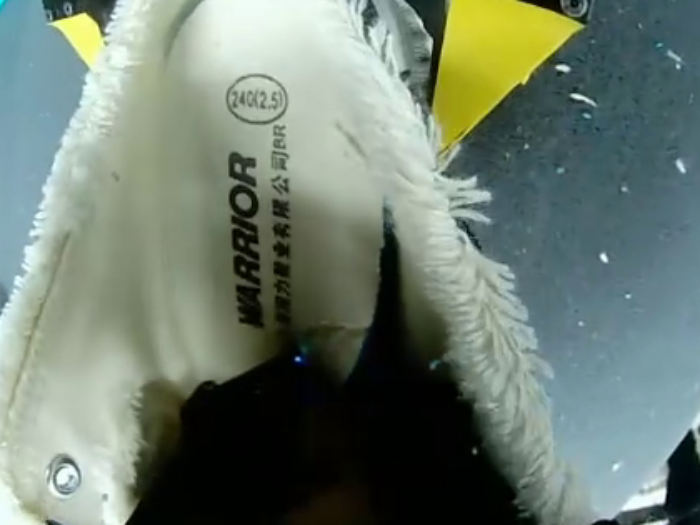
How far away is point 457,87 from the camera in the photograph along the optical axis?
0.225 feet

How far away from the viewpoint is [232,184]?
0.268ft

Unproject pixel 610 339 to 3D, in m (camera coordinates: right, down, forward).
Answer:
(0.085, 0.027, 0.090)

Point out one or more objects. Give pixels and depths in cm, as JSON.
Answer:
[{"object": "fleecy insole", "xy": [249, 204], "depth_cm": 8.4}]

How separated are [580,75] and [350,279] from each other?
81 millimetres

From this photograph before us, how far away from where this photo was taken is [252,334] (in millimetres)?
96

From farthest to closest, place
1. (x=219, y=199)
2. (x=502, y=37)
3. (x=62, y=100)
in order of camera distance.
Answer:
1. (x=62, y=100)
2. (x=219, y=199)
3. (x=502, y=37)

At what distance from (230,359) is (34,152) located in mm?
166

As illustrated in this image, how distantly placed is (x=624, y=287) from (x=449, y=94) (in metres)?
0.078

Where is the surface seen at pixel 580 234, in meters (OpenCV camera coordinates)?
(0.064, -0.006, 0.082)

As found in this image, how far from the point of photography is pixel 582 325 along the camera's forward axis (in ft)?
0.297

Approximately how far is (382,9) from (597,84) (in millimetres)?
59

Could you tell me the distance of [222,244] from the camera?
3.44 inches

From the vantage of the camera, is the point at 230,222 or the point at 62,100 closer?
the point at 230,222

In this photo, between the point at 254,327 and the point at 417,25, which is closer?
the point at 417,25

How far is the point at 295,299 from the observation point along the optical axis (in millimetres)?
92

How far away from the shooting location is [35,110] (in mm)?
118

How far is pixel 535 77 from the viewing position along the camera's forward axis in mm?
71
